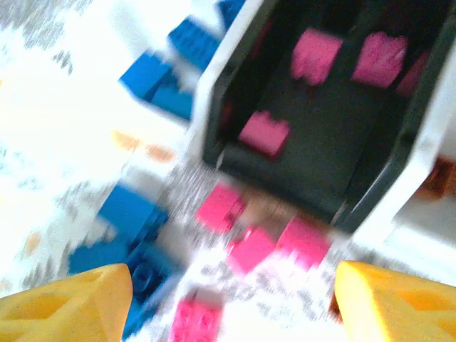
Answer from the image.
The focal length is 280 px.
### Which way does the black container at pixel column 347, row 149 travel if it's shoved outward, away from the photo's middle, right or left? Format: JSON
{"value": "right"}

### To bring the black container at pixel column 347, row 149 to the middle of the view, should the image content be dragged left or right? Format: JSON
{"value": "left"}

